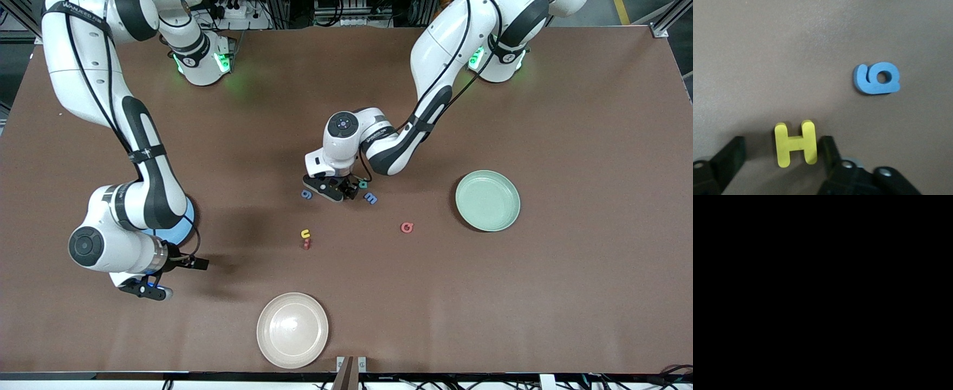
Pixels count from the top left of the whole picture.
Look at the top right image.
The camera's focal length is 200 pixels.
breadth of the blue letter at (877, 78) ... 2.3 centimetres.
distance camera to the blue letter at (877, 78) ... 15.0 centimetres.
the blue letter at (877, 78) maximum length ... 3.4 centimetres.
